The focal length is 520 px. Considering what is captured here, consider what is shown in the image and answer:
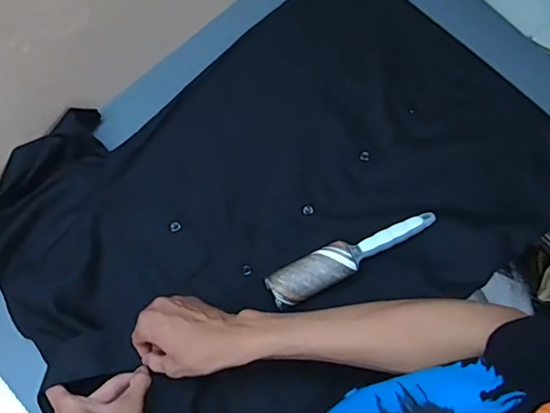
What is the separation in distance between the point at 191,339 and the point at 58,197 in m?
0.30

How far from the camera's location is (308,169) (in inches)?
27.72

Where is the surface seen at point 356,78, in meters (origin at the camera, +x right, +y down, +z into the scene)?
(0.115, -0.179, 0.747)

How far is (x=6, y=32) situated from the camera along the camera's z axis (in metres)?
0.52

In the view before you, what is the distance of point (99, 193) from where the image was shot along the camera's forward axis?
707 mm

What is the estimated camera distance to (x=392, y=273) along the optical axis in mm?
666

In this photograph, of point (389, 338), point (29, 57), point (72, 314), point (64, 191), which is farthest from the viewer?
point (64, 191)

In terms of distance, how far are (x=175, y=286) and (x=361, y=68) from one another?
39.6cm

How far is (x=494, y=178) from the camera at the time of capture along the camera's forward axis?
69.6 centimetres

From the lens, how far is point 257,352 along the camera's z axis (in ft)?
1.71

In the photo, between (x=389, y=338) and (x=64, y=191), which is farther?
(x=64, y=191)

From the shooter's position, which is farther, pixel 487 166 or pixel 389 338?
pixel 487 166

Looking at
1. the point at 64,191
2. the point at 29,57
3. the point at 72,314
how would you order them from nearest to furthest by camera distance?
the point at 29,57 → the point at 72,314 → the point at 64,191

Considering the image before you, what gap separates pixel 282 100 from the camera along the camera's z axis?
73.9 centimetres

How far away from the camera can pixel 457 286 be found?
0.64 m

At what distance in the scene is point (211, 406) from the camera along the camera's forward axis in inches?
24.10

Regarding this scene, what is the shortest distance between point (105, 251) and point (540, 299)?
4.201 ft

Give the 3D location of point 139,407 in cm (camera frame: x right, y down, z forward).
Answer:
(-14.1, 20.9, 53.8)

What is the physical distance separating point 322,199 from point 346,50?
0.23 m

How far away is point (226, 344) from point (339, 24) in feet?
1.57

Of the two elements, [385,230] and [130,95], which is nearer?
[385,230]

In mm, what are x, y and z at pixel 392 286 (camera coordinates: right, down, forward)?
(149, 102, 662)

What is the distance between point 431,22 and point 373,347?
1.652 feet
